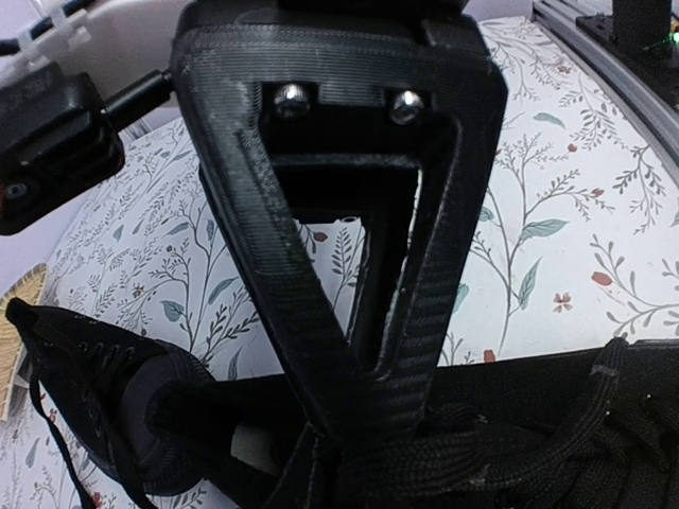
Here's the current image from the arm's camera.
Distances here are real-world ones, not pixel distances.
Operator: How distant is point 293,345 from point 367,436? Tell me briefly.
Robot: Roughly 2.3 cm in a straight line.
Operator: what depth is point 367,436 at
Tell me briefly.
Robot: Estimated at 6.1 cm.
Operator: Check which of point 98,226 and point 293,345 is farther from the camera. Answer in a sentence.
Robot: My answer is point 98,226.
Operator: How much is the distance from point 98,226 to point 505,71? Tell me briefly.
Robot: Close to 50.8 cm.
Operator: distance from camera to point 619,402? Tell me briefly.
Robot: Estimated at 8.3 cm.
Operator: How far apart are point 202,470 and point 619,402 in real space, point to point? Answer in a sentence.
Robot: It's about 13.7 cm.
